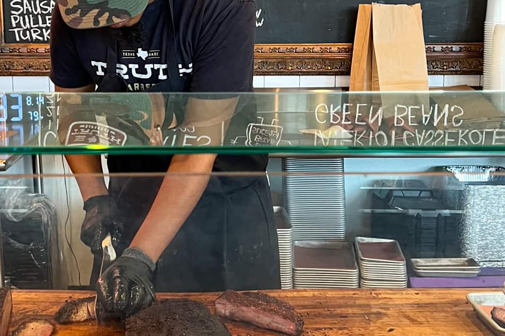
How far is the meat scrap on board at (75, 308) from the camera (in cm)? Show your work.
Opposite edges: (53, 315), (95, 310)
True span ≈ 7.3 cm
Span in pixels = √((95 − 53)² + (315 − 310)²) = 42 px
Focal length ≈ 720 px
Distance from the camera = focal length × true span ÷ span in pixels = 720 × 7.3 ÷ 42 = 125.1 cm
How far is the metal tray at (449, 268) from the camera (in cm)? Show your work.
Opposite edges: (410, 266), (480, 266)
True span ≈ 11.3 cm
Span in pixels = 480 − 410 = 70 px
Distance from the camera = focal length × true span ÷ span in pixels = 720 × 11.3 ÷ 70 = 116.2 cm
